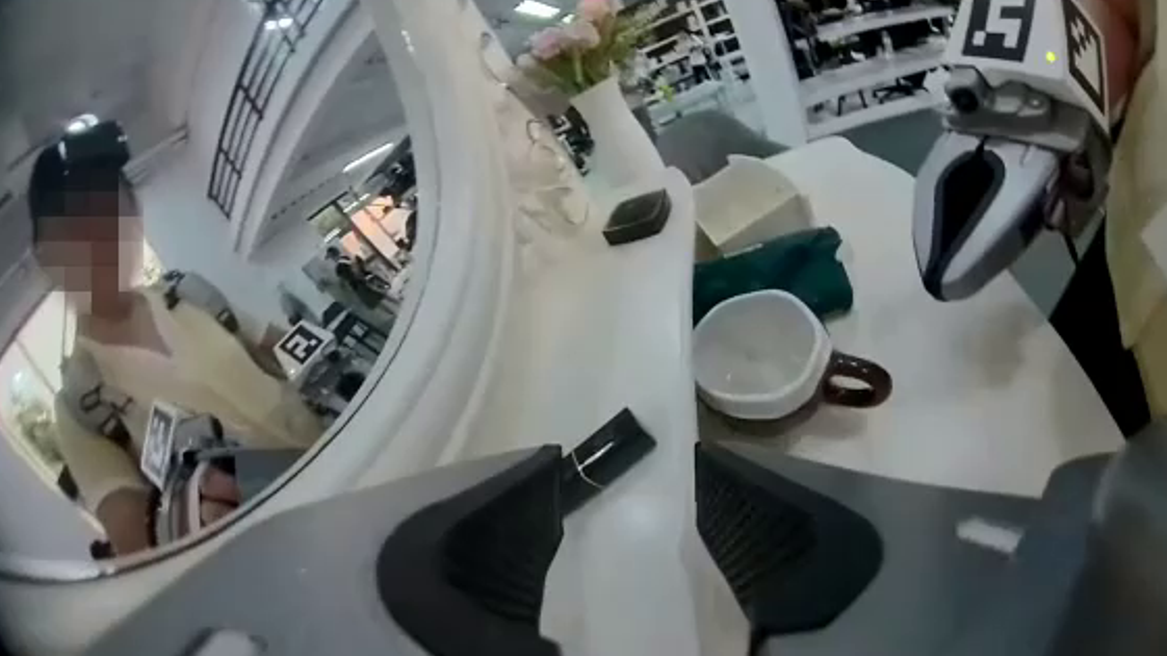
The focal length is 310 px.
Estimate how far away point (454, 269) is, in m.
0.18
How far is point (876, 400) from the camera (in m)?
0.16
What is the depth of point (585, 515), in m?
0.14
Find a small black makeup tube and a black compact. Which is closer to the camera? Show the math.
Small black makeup tube: pixel (612, 448), depth ≈ 14.7 cm
Black compact: pixel (633, 215), depth ≈ 32.3 cm
Depths: 14.7 < 32.3
Answer: small black makeup tube
